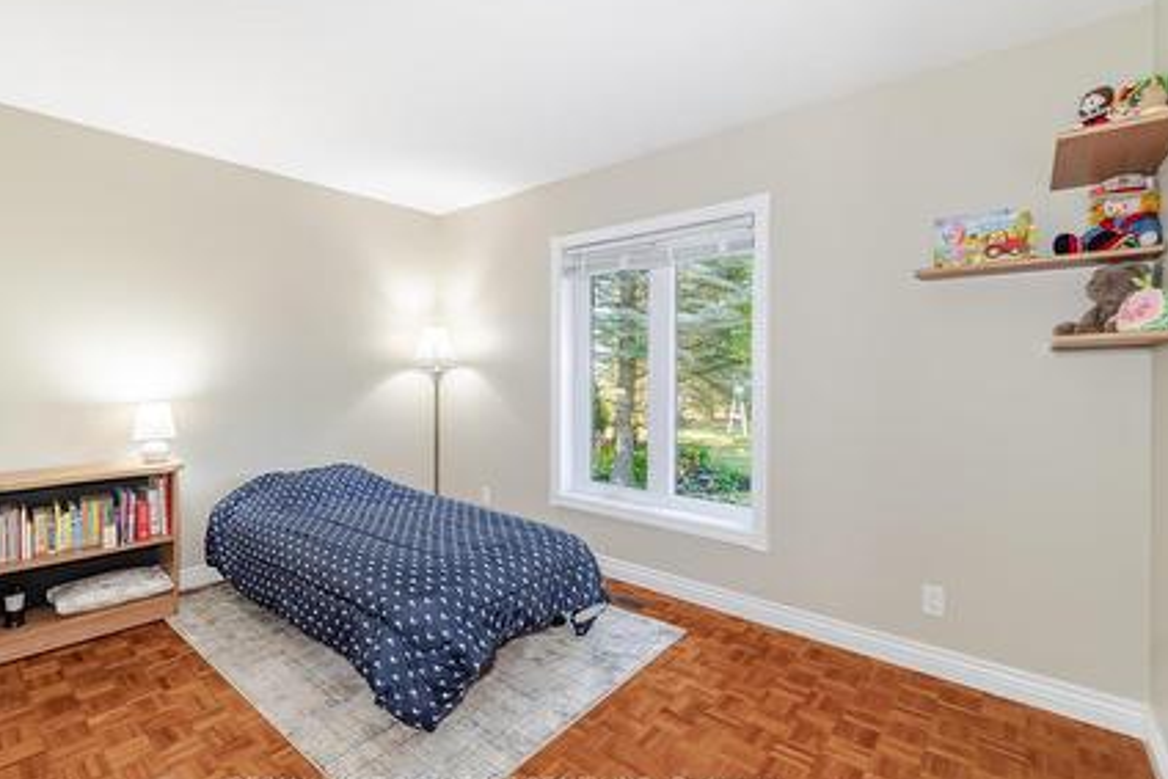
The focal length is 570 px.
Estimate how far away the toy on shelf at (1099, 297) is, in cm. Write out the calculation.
Edges: (1053, 333), (1151, 266)
Actual size ≈ 38.0 cm
Size in the image = √((1151 - 1053)² + (333 - 266)²) = 119 px
Depth = focal length × actual size / size in the image = 570 × 38.0 / 119 = 182.0 cm
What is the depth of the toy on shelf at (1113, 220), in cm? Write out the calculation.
Edges: (1052, 241), (1162, 230)
Actual size ≈ 35.1 cm
Size in the image = √((1162 - 1052)² + (241 - 230)²) = 111 px
Depth = focal length × actual size / size in the image = 570 × 35.1 / 111 = 180.2 cm
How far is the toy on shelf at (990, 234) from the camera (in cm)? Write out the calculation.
Edges: (933, 244), (1036, 230)
Actual size ≈ 37.8 cm
Size in the image = √((1036 - 933)² + (244 - 230)²) = 104 px
Depth = focal length × actual size / size in the image = 570 × 37.8 / 104 = 207.2 cm
